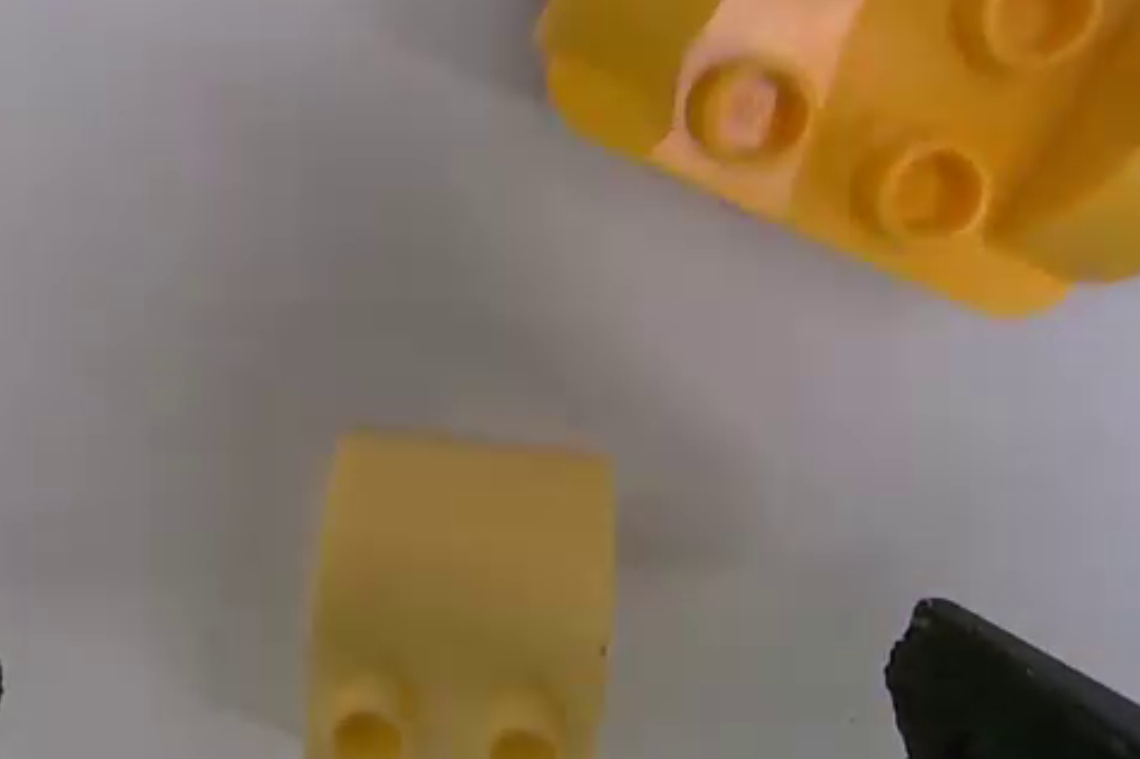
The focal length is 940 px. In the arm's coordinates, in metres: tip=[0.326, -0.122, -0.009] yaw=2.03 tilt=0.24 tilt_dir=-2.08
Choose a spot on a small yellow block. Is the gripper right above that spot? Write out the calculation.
Small yellow block: at (469, 553)
Spot straight below the gripper: (438, 649)
Error right in the image ~ 0.004 m
Error up in the image ~ 0.009 m
Image right, in the arm's axes = (cos(yaw), sin(yaw)) = (cos(2.03), sin(2.03)) = (-0.443, 0.896)
Image up, in the arm's axes = (-sin(yaw), cos(yaw)) = (-0.896, -0.443)
Move = error right * image right + error up * image up = 0.004 * (-0.443, 0.896) + 0.009 * (-0.896, -0.443) = (-0.010, 0.000) m
Target = tip + move = (0.326, -0.122) + (-0.010, 0.000) = (0.316, -0.122) m
Length of the move = sqrt((-0.010)**2 + 0.000**2) = 0.010 m
Lined up (within 0.02 m)? 0.010 < 0.02, so yes
